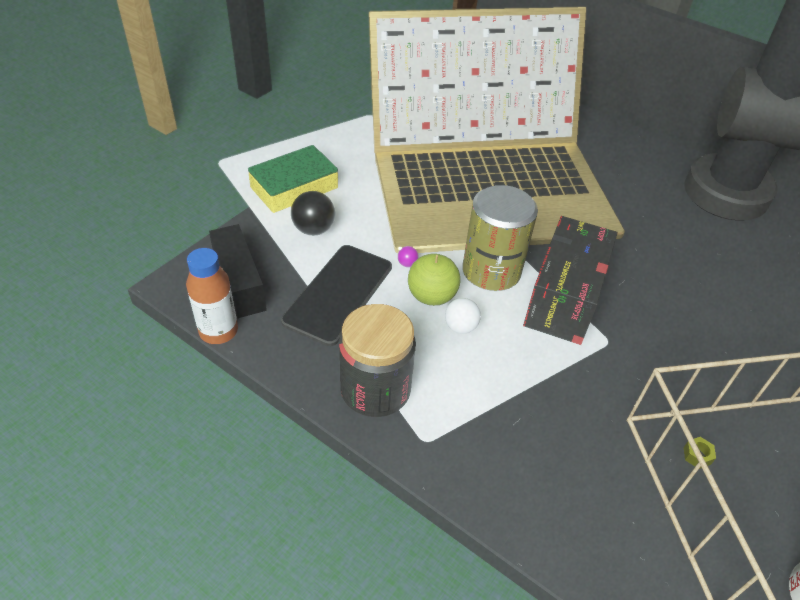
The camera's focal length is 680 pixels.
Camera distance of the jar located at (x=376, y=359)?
62.8 cm
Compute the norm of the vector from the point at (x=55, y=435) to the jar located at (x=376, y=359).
110.0 cm
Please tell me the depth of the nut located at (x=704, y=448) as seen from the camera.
68.9 cm
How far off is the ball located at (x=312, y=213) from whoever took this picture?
83.9 cm
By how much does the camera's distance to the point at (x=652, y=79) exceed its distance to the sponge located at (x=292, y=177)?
15.6 cm
